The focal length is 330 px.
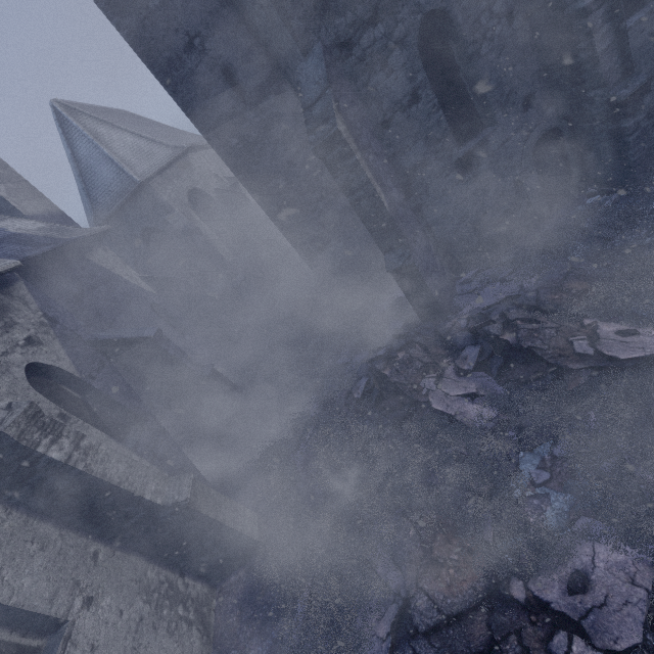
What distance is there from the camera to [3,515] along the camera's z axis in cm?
475

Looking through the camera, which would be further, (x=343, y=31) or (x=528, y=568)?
(x=343, y=31)

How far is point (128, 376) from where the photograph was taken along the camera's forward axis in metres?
8.82

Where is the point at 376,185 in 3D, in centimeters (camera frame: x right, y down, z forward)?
(96, -274, 633)

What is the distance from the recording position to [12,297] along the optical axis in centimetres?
744

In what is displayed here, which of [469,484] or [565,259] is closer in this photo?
[469,484]

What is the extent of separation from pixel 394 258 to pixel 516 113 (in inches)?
170

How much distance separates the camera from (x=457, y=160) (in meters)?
7.45

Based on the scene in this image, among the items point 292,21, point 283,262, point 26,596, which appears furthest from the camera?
point 283,262

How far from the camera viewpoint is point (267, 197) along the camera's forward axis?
29.8 ft

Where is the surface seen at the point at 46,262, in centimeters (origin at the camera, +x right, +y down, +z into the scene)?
(-835, -193, 973)

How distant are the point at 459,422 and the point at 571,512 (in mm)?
1842

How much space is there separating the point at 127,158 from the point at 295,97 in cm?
922

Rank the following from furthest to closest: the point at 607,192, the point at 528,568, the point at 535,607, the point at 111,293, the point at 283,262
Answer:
1. the point at 283,262
2. the point at 111,293
3. the point at 607,192
4. the point at 528,568
5. the point at 535,607

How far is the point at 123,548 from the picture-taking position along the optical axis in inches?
228

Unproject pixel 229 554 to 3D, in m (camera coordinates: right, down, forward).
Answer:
(-1.95, 4.55, 6.54)

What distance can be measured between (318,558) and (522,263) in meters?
7.66

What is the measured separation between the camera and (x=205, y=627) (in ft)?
19.9

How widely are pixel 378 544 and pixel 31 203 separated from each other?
21280 millimetres

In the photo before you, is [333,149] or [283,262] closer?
[333,149]

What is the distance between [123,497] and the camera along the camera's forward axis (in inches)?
211

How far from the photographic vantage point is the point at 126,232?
1398 centimetres

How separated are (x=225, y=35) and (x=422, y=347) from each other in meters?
8.47
